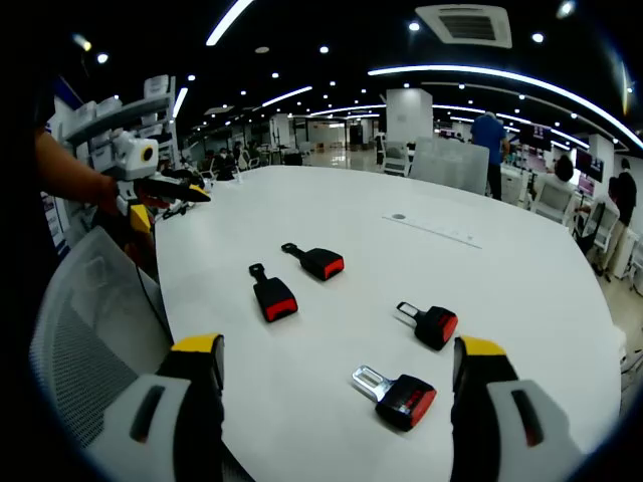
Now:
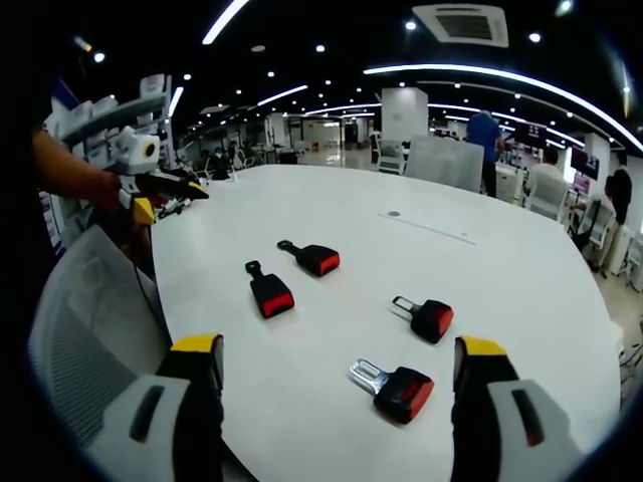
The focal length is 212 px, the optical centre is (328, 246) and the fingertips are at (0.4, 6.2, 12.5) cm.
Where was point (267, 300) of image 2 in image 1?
[271, 304]
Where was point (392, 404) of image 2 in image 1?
[393, 412]
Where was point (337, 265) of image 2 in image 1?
[341, 269]
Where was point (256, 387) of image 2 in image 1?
[260, 391]
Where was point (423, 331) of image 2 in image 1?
[427, 338]
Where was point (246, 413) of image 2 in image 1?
[247, 414]
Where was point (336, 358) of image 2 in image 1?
[338, 363]
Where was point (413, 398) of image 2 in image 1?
[415, 406]
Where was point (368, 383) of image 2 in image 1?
[370, 389]
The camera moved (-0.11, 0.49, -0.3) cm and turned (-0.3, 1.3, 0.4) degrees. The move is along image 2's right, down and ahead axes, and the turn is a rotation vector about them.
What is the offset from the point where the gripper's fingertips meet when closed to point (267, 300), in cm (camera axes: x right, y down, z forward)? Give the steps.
Match in image 1: (271, 304)
Lens distortion: small
With the camera's turn undone = (271, 304) rotated by (0.3, -1.3, -0.4) degrees = (266, 304)
Parallax in y = 304 - 300 = 4 px, too small to triangulate
Depth by eye: about 27.2 cm
Right of the camera: about -8.3 cm
Down from the camera: about 7.4 cm
From the fingertips = (right, down, depth) - fingertips = (-8.3, 7.4, 27.2) - (0.4, 6.2, 12.5) = (-8.7, 1.2, 14.7) cm
Between the fingers? no
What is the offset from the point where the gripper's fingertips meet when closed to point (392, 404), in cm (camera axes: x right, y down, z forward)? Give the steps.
Match in image 1: (393, 412)
Lens distortion: too large to triangulate
Depth by eye: about 14.5 cm
Right of the camera: about 5.7 cm
Down from the camera: about 14.3 cm
From the fingertips = (right, down, depth) - fingertips = (5.7, 14.3, 14.5) - (0.4, 6.2, 12.5) = (5.3, 8.1, 2.0) cm
Between the fingers? no
